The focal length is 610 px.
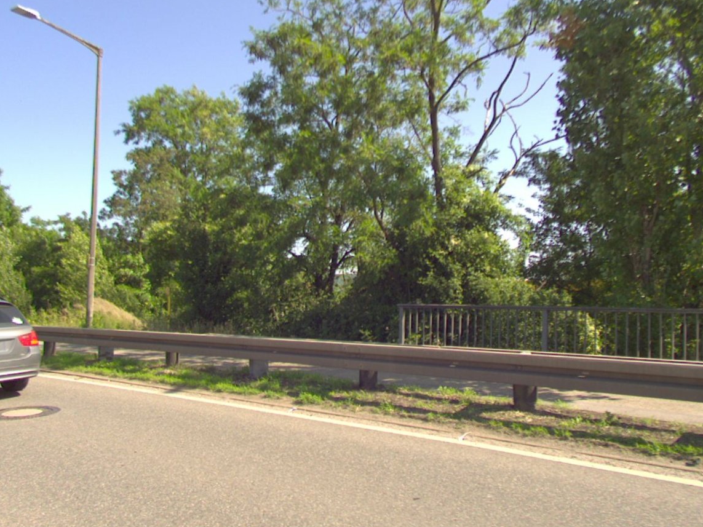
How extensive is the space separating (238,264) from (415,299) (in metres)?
4.95

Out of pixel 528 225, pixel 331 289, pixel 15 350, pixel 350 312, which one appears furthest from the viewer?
pixel 331 289

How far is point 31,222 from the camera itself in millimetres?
47918

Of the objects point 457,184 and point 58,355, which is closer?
point 58,355

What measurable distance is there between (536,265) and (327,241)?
6.93 metres

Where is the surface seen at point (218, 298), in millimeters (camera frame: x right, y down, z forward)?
(-3368, 863, 15246)

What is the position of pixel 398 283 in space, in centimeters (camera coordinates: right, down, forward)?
(92, 38, 1234)

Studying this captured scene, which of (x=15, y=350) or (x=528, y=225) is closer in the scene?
(x=15, y=350)

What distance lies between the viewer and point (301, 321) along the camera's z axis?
1322cm

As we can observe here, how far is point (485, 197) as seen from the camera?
11970mm

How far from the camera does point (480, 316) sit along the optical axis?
1122 centimetres

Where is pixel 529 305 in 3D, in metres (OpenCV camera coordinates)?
(2.88, 0.68, 10.17)

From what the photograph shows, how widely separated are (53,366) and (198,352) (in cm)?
226

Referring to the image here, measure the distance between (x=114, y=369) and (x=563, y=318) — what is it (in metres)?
7.42

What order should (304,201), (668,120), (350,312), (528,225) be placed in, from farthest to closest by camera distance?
1. (304,201)
2. (350,312)
3. (528,225)
4. (668,120)

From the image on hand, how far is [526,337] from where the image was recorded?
9510 mm

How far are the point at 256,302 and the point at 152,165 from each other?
18.2 m

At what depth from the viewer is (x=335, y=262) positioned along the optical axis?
50.4 feet

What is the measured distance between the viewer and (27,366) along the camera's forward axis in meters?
6.83

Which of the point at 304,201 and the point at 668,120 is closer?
the point at 668,120

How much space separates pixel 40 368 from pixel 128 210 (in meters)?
23.1

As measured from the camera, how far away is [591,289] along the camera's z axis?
51.8 feet

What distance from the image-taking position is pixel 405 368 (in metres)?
6.82
